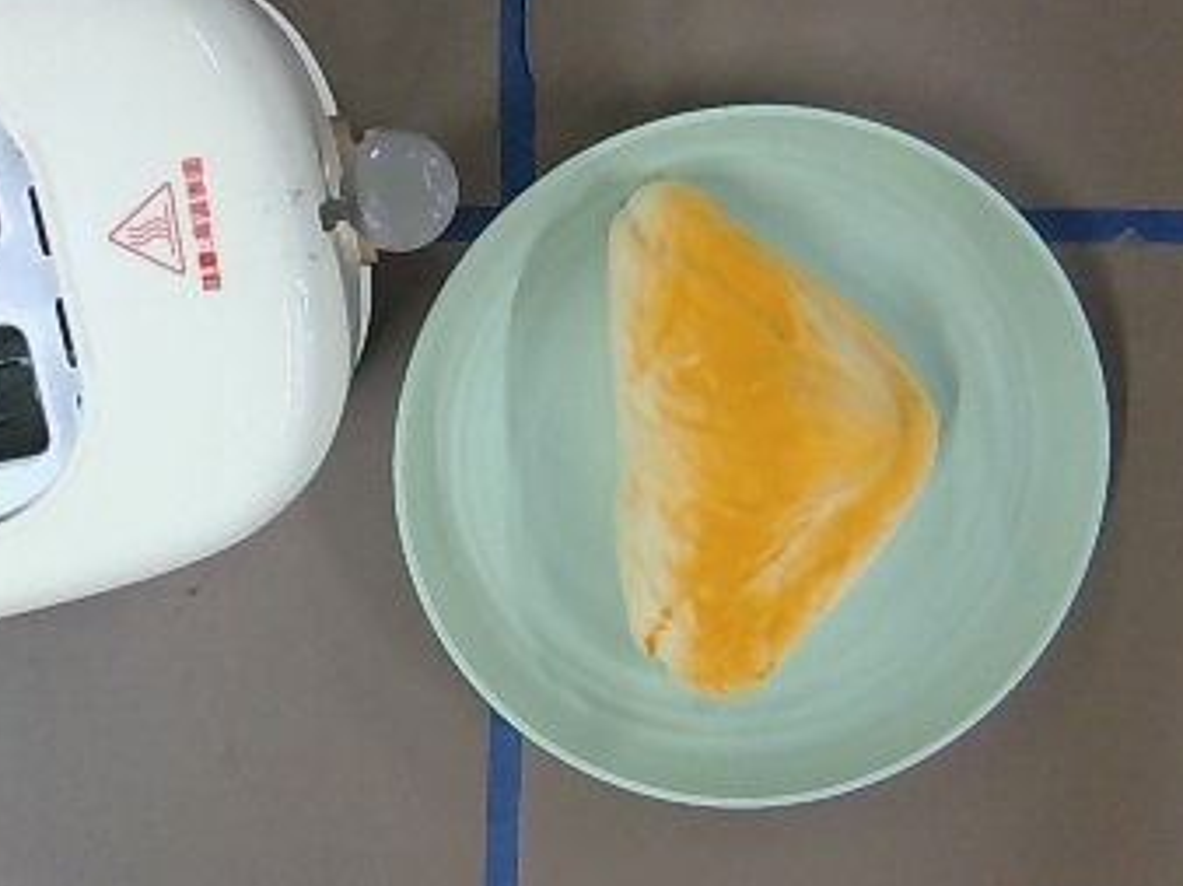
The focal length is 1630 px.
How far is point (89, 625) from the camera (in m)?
0.478
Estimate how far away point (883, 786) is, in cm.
48.6
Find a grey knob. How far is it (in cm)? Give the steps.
Location: (397, 180)
Edges: (400, 131), (400, 253)
Span in the image = 253 - 131 = 122 px
Physical span ≈ 2.5 cm
Depth = focal length × physical span / span in the image = 1630 × 2.5 / 122 = 33.4 cm
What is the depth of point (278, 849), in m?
0.489
